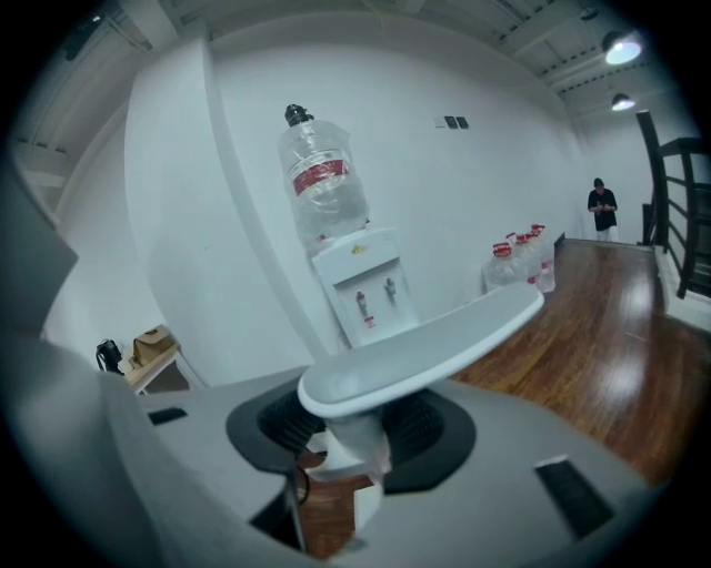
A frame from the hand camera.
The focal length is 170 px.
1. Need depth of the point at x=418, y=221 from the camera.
842 mm
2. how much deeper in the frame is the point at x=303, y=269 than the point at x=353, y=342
189 mm
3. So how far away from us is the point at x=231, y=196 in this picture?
457 mm
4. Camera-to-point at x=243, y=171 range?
638 mm
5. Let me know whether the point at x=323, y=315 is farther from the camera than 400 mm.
Yes
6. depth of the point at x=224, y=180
438 mm
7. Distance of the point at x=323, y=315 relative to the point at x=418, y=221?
707 mm
